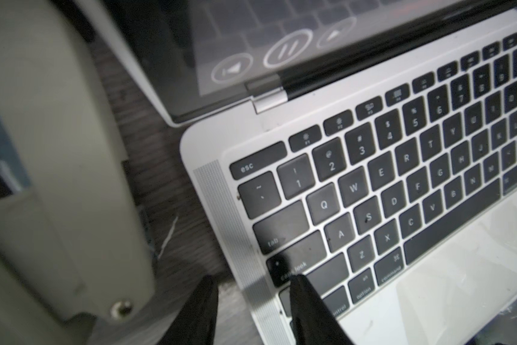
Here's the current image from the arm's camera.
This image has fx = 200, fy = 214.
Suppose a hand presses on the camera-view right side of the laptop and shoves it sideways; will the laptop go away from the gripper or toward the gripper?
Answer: Toward the gripper
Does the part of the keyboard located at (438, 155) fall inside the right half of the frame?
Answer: Yes
